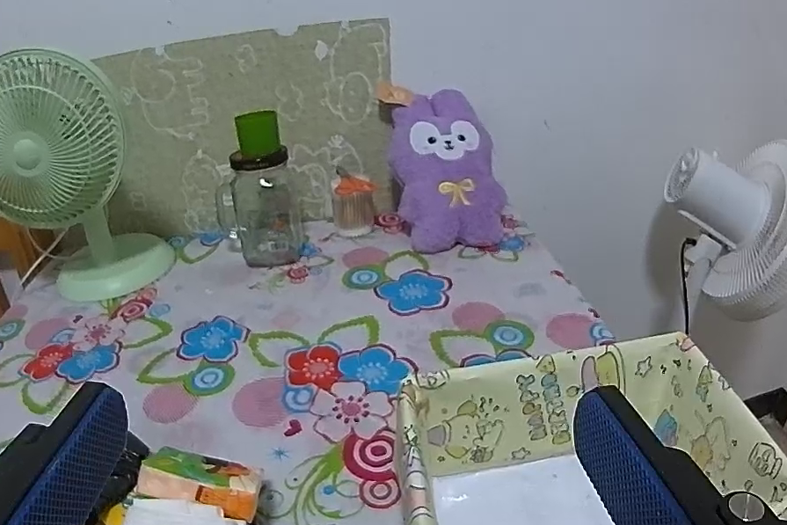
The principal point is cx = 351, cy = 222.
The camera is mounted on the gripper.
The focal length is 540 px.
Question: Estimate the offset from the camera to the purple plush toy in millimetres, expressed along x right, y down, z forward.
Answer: (112, -102, 666)

